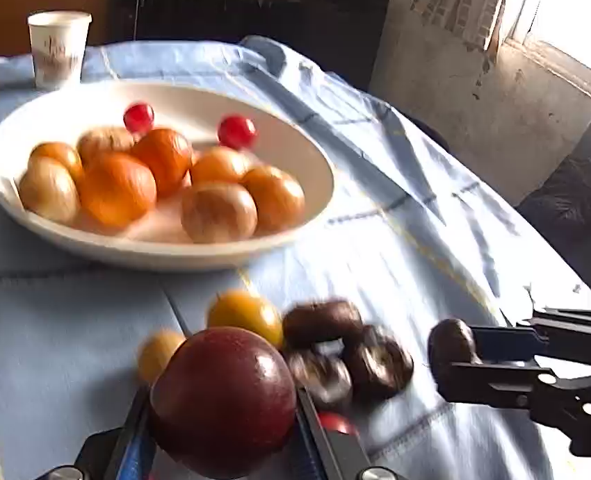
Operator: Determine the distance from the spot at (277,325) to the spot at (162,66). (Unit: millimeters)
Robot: 461 mm.
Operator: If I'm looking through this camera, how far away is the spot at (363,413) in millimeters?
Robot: 207 mm.
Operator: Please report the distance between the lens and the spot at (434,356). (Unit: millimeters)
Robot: 182 mm.
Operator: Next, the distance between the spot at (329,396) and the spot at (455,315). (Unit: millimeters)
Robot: 145 mm.
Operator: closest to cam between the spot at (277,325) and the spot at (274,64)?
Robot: The spot at (277,325).
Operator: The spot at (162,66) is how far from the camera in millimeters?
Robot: 526 mm.
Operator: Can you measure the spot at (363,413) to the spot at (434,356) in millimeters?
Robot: 52 mm.
